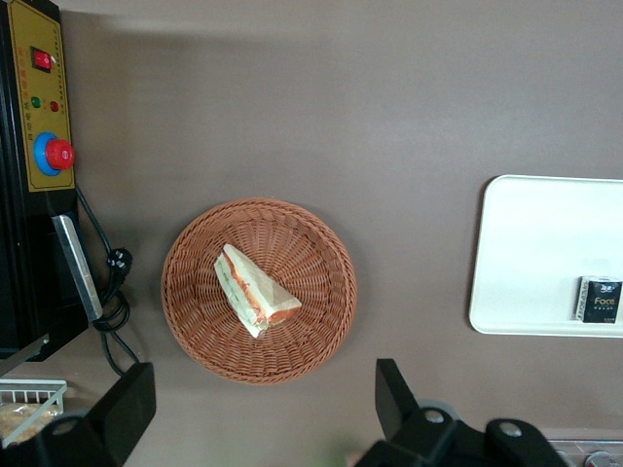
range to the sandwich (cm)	51.7
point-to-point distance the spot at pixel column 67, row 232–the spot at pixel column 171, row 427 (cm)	39.5
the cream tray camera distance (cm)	61.8
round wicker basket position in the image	column 321, row 243
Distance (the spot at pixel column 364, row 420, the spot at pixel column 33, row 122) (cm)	68.2
